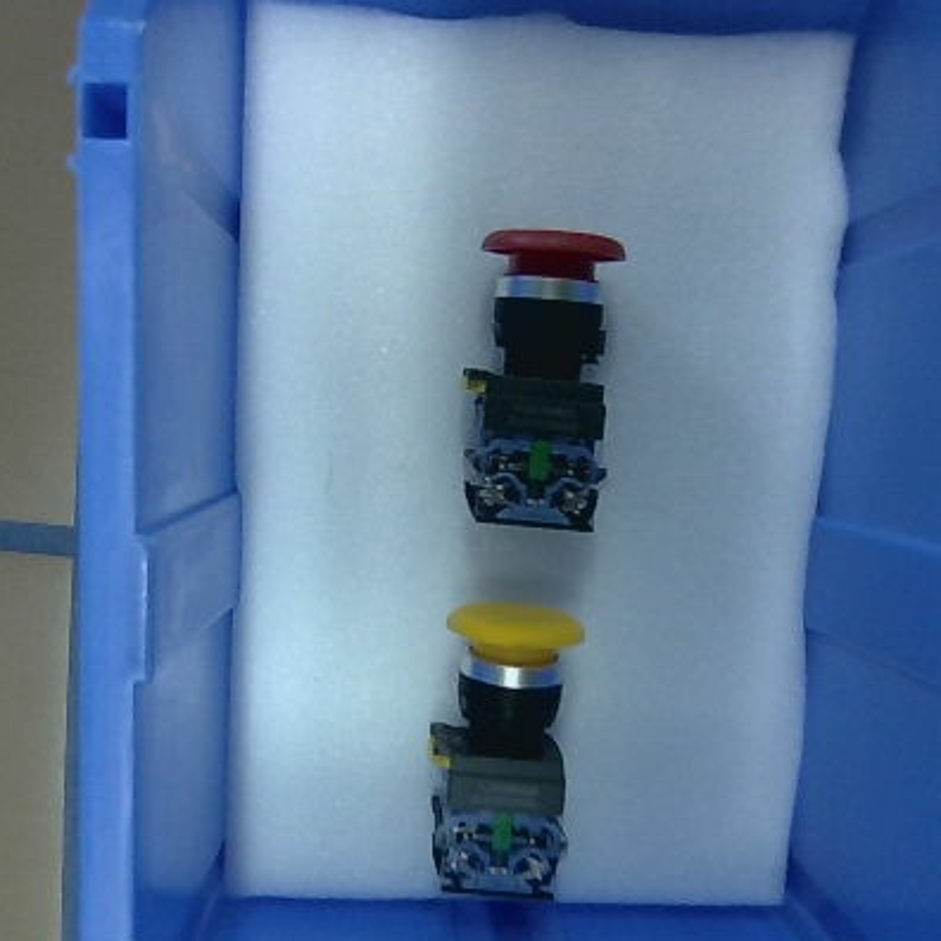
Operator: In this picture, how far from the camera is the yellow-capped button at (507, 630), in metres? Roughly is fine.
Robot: Close to 0.29m.
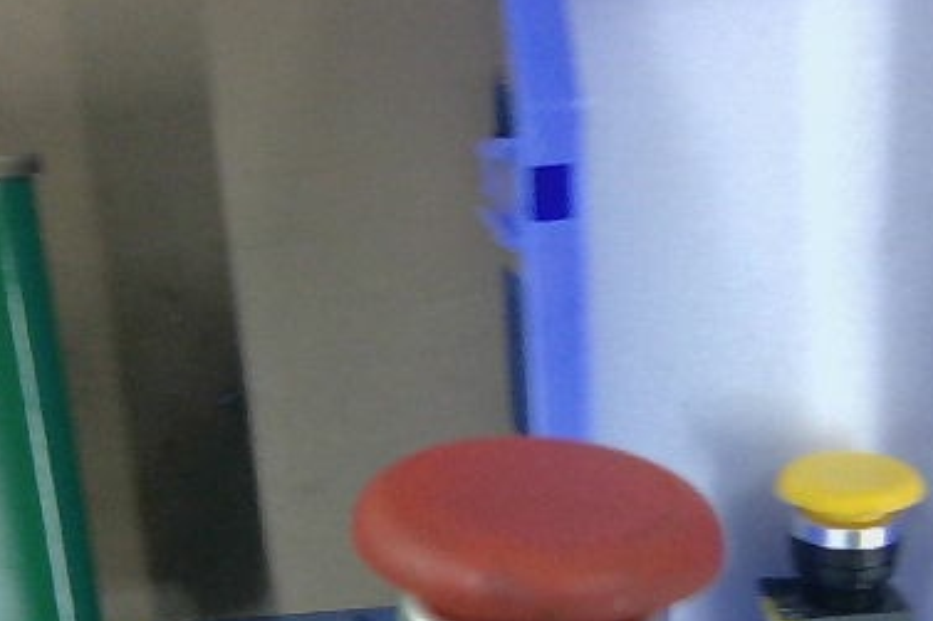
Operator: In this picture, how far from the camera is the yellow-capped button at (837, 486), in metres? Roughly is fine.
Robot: Close to 0.32m.
